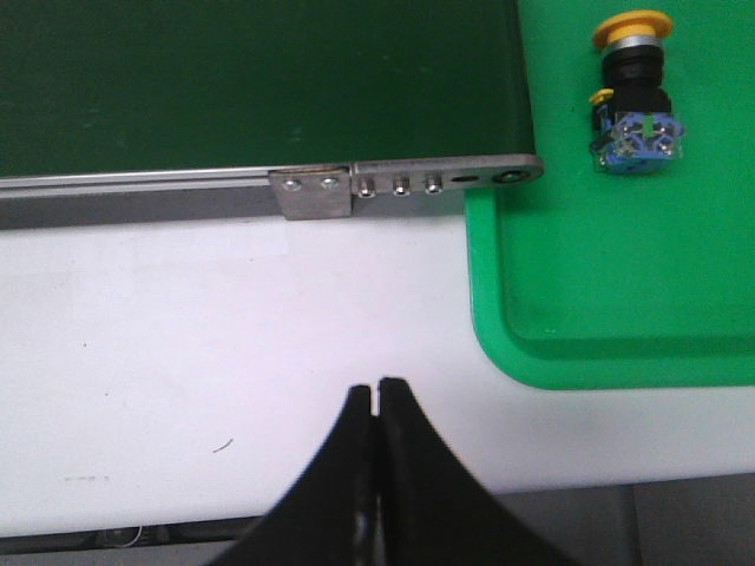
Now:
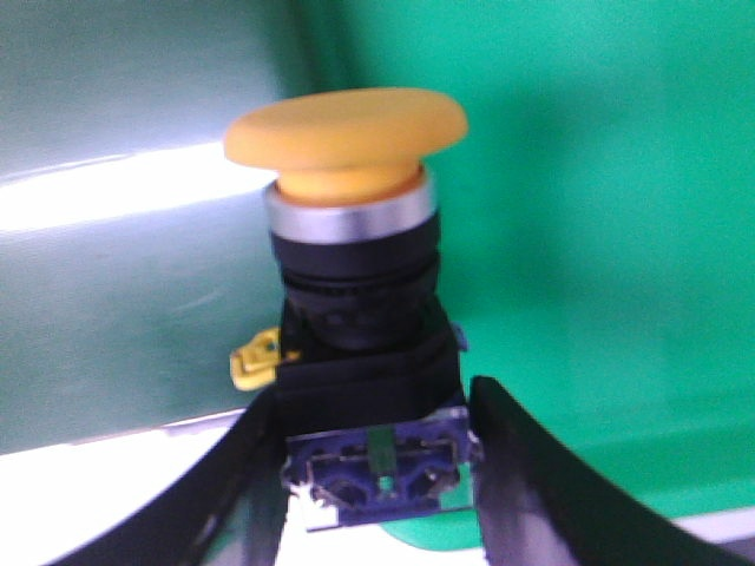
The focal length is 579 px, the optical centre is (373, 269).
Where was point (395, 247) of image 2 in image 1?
moved
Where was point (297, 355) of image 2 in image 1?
moved
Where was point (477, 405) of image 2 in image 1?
on the gripper
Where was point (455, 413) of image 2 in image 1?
moved
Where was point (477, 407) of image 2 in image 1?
on the gripper
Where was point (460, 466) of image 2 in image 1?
moved
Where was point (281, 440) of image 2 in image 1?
on the gripper
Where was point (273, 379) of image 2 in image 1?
moved
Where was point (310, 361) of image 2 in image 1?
moved
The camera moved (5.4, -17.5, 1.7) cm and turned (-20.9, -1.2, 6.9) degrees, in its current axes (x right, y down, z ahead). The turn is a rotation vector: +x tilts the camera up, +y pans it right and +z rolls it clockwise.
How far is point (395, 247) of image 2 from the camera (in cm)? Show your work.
Match in image 1: it moved, so can't triangulate
Depth by eye ~ 9.2 cm
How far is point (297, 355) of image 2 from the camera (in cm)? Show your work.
Match in image 1: it moved, so can't triangulate
Depth by eye ~ 10.0 cm
